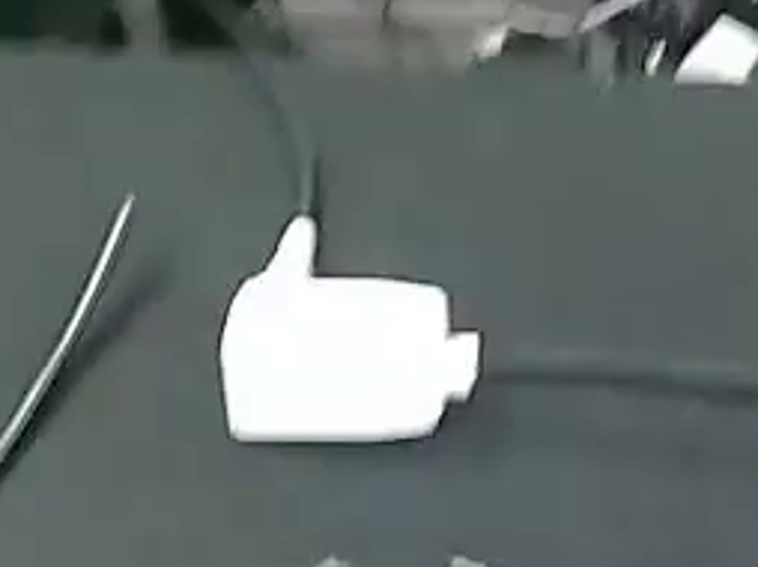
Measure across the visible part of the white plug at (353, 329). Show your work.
Actual span ~ 5.1 cm
Edge pixels: (225, 329), (449, 329)
Span in pixels = 449 - 225 = 224 px
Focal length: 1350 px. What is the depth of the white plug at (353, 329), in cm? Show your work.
Depth = focal length * actual span / span in pixels = 1350 * 5.1 / 224 = 30.7 cm
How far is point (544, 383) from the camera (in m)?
0.334
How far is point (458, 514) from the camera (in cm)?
30.9
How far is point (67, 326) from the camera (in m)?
0.335
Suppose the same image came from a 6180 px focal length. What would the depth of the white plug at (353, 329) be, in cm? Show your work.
Depth = focal length * actual span / span in pixels = 6180 * 5.1 / 224 = 140.7 cm
